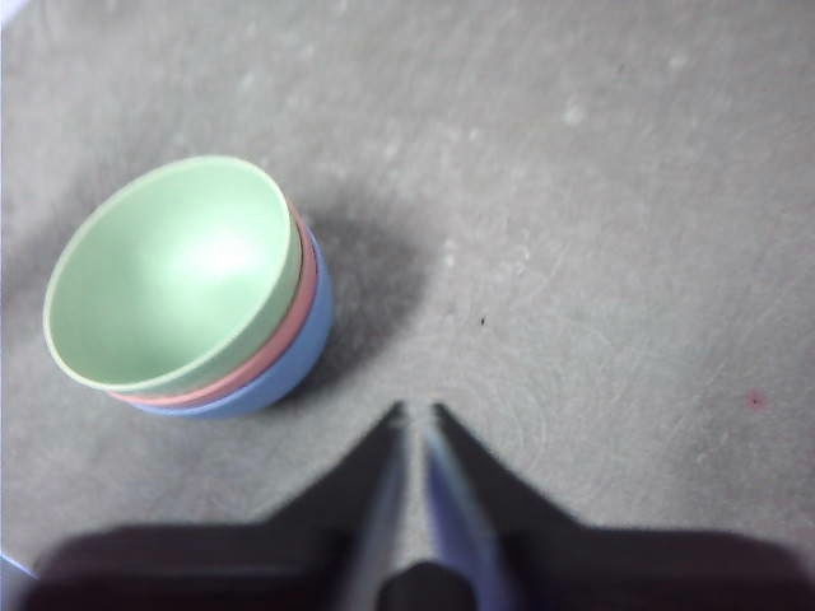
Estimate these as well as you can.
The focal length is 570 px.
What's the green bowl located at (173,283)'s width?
5.9 in.
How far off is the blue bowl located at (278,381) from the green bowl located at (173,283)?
5.1 in.
